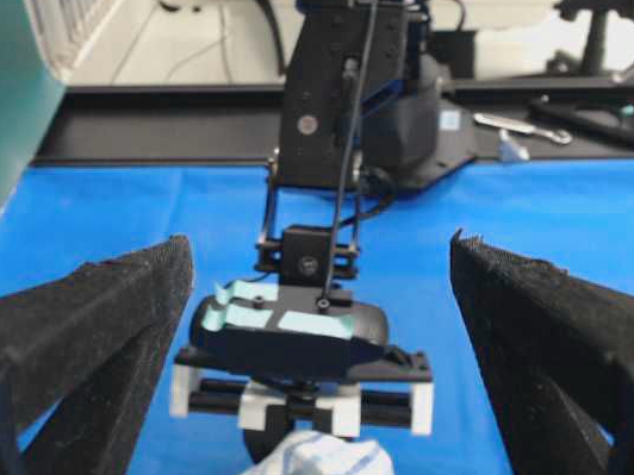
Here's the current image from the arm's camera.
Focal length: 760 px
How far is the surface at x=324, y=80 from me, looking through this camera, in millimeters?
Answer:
401 millimeters
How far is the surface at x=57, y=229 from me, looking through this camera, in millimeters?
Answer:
718 millimeters
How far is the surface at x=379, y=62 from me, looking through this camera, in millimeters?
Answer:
400 millimeters
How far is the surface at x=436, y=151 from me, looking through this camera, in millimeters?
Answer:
779 millimeters
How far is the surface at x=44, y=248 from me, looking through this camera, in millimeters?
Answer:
692 millimeters
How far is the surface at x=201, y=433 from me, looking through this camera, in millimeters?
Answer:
509 millimeters
